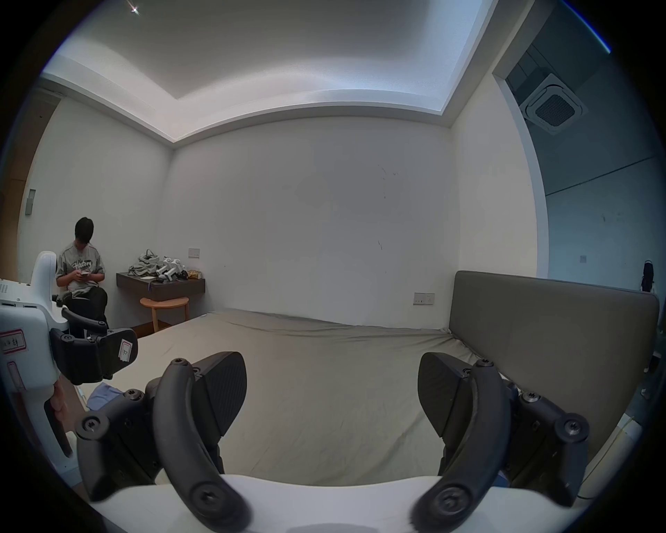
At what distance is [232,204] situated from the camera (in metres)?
1.626

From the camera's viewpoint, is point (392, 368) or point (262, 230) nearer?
point (392, 368)

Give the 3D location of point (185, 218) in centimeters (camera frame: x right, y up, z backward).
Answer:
(-160.7, 52.8, -170.1)

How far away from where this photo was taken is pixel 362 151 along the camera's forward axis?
1483 mm

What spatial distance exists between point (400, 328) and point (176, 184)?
2818 millimetres

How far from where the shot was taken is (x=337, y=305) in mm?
1537

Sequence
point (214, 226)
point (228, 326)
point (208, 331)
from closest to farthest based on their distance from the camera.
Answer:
point (208, 331) → point (228, 326) → point (214, 226)

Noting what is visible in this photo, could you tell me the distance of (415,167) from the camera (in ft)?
4.706

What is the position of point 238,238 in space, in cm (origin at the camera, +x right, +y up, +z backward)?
(-85.3, 25.3, -162.4)

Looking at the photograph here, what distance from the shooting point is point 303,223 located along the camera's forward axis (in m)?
1.553

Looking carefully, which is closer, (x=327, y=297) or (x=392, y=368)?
(x=392, y=368)

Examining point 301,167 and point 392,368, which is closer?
point 392,368

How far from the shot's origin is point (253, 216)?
63.09 inches

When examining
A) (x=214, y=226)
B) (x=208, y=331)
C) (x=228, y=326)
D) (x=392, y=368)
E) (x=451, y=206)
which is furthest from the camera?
(x=214, y=226)

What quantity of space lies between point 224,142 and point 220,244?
1.133 meters

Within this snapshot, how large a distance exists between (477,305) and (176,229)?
2.847m

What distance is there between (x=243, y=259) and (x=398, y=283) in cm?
132.1

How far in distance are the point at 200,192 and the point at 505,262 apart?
2.623 m

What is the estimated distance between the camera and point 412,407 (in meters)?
0.569

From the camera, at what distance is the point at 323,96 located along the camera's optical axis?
140.1cm

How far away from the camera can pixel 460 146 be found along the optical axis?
125.8 centimetres

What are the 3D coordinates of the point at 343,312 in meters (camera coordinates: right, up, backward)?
(0.082, -0.360, -1.533)

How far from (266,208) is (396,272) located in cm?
119.9
